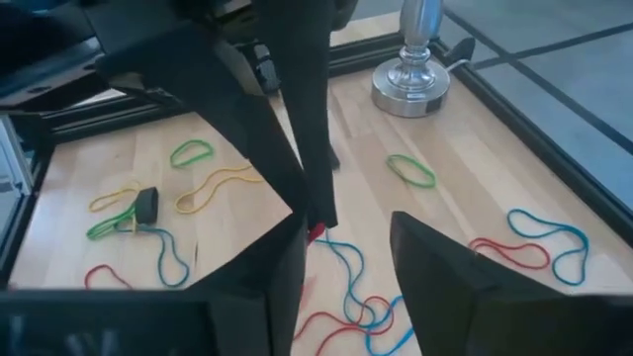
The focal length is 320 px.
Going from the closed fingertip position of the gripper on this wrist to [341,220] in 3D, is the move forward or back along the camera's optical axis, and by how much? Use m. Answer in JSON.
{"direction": "forward", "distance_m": 0.302}

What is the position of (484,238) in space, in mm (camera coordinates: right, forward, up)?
(198, 378, -75)

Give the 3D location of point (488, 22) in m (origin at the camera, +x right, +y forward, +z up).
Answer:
(1.294, 2.402, 1.153)

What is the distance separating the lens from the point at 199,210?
0.437 meters

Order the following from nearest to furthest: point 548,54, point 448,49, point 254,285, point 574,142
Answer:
point 254,285 < point 448,49 < point 574,142 < point 548,54

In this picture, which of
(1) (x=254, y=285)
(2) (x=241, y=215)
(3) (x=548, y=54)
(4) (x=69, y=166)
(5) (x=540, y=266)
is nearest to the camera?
(1) (x=254, y=285)

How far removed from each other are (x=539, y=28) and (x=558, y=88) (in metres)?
0.705

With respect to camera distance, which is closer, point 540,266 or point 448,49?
point 540,266

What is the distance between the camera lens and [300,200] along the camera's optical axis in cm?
11.1

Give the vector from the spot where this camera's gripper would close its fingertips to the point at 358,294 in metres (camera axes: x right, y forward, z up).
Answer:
(0.036, 0.241, -0.111)

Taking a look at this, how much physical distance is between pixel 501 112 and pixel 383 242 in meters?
0.293

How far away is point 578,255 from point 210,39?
1.433 ft

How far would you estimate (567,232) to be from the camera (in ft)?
1.228

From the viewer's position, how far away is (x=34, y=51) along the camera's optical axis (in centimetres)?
10.1

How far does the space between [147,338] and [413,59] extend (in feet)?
1.708

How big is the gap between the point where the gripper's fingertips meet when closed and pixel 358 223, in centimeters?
30.2

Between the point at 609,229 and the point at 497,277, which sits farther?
the point at 609,229

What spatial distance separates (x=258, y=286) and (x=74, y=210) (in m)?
0.518

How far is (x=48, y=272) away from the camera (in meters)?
0.396

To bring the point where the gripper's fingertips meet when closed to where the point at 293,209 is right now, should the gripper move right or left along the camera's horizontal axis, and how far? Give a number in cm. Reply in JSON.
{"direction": "left", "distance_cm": 1.8}

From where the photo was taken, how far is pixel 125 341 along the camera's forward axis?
0.036m

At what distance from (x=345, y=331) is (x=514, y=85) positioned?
6.927 ft

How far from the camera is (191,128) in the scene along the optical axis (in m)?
0.547

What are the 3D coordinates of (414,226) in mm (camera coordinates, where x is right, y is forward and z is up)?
(28, 92, -15)

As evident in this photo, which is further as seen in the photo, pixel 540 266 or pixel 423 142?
pixel 423 142

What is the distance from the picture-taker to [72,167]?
511mm

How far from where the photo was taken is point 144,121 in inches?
22.26
